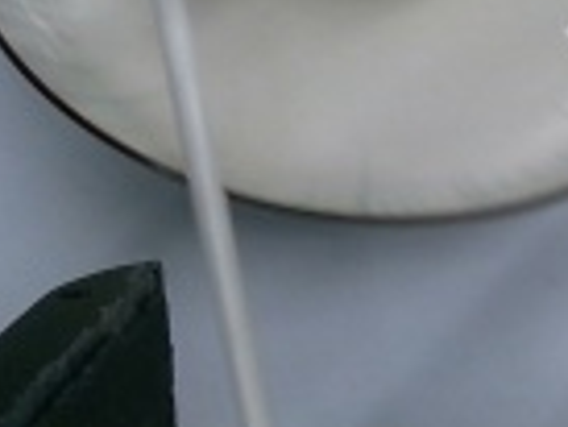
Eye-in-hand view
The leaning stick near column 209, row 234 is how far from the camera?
0.187m

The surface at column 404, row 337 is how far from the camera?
0.183m

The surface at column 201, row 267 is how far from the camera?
0.194m

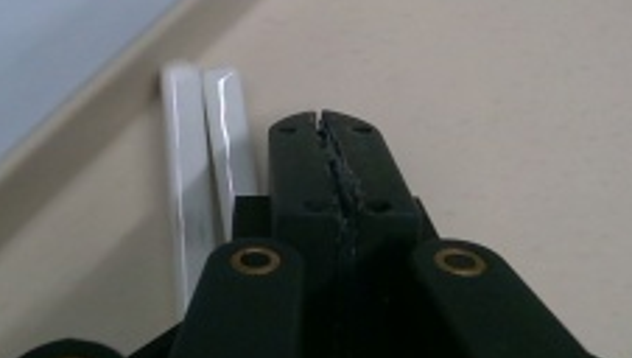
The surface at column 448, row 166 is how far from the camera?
0.127m

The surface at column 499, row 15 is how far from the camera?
0.141m

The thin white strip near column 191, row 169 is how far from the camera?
0.114m

